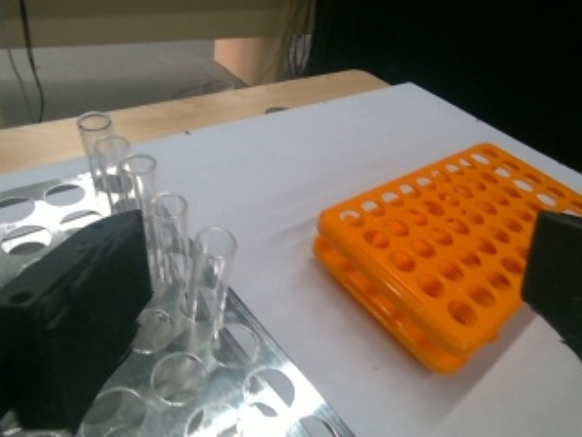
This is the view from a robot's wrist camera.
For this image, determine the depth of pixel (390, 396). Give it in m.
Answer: About 0.23m.
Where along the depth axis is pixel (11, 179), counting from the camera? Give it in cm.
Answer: About 30cm.
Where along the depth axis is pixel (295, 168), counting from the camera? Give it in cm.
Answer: About 39cm.
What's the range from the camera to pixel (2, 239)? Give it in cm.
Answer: About 17cm.
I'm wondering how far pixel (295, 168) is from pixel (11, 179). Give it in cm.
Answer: About 24cm.
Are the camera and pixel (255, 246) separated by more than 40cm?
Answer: No.
